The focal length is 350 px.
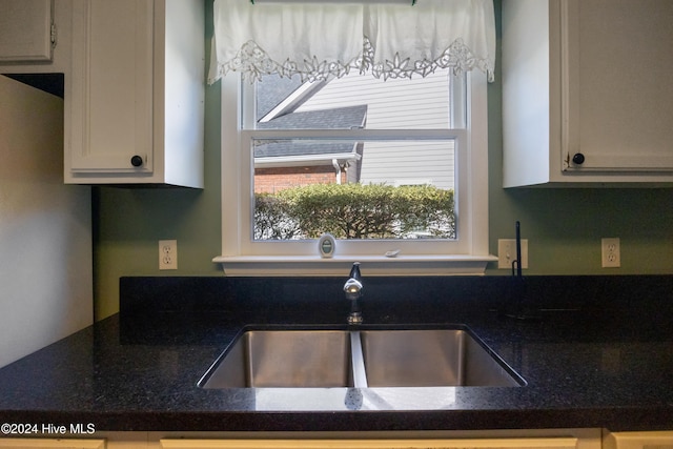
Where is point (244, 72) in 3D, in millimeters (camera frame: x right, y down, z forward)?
(-348, -577, 1328)

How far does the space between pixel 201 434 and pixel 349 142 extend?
3.75 feet

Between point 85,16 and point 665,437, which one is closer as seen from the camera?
point 665,437

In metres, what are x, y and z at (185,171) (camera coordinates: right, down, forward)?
(-0.53, -0.19, 1.24)

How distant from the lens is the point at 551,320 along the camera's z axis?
127 cm

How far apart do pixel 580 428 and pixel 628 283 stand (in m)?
0.93

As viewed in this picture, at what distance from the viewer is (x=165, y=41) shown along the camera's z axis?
3.55 feet

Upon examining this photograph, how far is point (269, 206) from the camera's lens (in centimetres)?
149

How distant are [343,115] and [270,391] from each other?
3.66 ft

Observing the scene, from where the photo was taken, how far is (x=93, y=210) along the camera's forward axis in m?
1.40

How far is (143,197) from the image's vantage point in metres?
1.40

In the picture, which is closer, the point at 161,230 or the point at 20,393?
the point at 20,393

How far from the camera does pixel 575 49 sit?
3.53 ft

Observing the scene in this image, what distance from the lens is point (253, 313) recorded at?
135 centimetres

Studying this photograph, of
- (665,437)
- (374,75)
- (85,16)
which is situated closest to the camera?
(665,437)

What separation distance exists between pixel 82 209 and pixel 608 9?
188cm

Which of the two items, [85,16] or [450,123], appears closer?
[85,16]

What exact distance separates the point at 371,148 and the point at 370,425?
3.54 feet

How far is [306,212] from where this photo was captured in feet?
4.87

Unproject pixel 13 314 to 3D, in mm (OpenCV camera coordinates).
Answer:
(-917, 257, 995)

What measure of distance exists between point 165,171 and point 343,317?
0.79m

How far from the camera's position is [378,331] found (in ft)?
4.00

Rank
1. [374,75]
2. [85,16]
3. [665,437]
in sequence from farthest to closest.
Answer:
[374,75] > [85,16] > [665,437]
